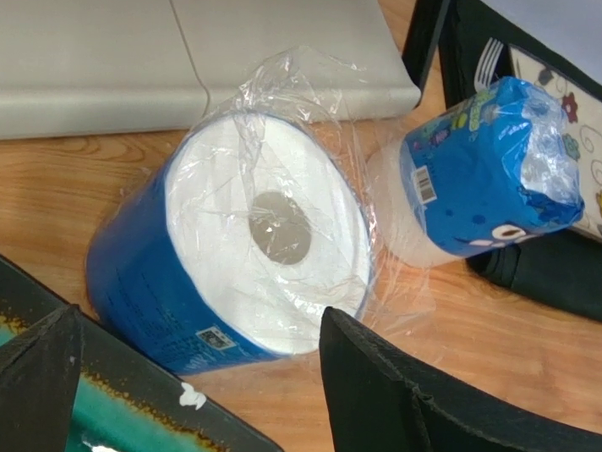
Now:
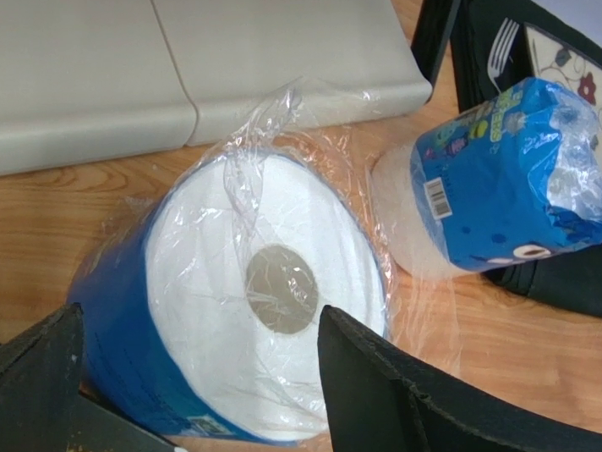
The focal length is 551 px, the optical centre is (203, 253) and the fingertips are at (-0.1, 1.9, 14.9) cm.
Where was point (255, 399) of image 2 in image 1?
[256, 303]
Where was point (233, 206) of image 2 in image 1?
[240, 150]
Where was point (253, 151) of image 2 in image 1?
[256, 109]
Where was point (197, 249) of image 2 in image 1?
[209, 180]
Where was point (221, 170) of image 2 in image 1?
[230, 121]
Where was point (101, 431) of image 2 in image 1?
[117, 361]
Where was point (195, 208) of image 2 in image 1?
[208, 147]
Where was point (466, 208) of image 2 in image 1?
[449, 192]
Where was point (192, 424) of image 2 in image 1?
[199, 342]
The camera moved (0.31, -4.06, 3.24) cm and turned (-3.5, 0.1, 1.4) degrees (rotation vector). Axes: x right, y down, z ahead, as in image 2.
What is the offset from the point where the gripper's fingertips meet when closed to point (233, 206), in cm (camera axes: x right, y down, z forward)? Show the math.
Match in image 1: (240, 150)
Lens distortion: small
Corrected for the turn = (240, 150) rotated by (3.5, -0.1, -1.4) degrees = (237, 114)
Shift in y = 114 - 206 = -92 px
Pixels from centre = 114 - 253 = -139 px
Depth = (focal length * move down - pixels from centre * move ahead) / shift = (551 * (-4.06) - (-139) * 3.24) / (-92) = (-2237.06 - (-450.36)) / (-92) = -1786.7 / (-92) = 19.4 cm
Right of the camera = (x - centre x) * depth / focal length = (233 - 203) * 19.4 / 551 = 1.1 cm
Down from the camera = (y - centre y) * depth / focal length = (206 - 253) * 19.4 / 551 = -1.7 cm
From the fingertips = (right, down, depth) - fingertips = (1.1, -1.7, 19.4) - (-0.1, 1.9, 14.9) = (1.2, -3.6, 4.5) cm
Would closing now pinch that exact spot? no
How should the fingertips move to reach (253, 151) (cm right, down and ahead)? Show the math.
Match in image 1: (256, 109)
Lens distortion: small
Corrected for the turn = (256, 109) rotated by (3.5, -0.1, -1.4) degrees = (252, 71)
Shift in y = 71 - 151 = -80 px
Pixels from centre = 71 - 253 = -182 px
Depth = (focal length * move down - pixels from centre * move ahead) / shift = (551 * (-4.06) - (-182) * 3.24) / (-80) = (-2237.06 - (-589.68)) / (-80) = -1647.38 / (-80) = 20.6 cm
Right of the camera = (x - centre x) * depth / focal length = (253 - 203) * 20.6 / 551 = 1.9 cm
Down from the camera = (y - centre y) * depth / focal length = (151 - 253) * 20.6 / 551 = -3.8 cm
From the fingertips = (right, down, depth) - fingertips = (1.9, -3.8, 20.6) - (-0.1, 1.9, 14.9) = (2.0, -5.7, 5.7) cm
Would closing now pinch that exact spot? no
